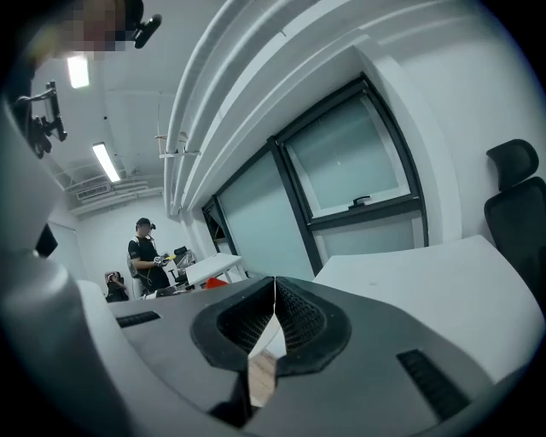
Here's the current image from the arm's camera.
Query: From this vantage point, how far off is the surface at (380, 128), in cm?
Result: 59.0 cm
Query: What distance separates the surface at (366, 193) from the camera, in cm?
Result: 79.0 cm
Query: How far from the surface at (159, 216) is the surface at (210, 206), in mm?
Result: 1938 mm
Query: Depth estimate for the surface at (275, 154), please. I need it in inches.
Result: 43.6 in
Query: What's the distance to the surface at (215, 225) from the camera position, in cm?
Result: 305.4 cm
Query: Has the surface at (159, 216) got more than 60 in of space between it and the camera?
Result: yes
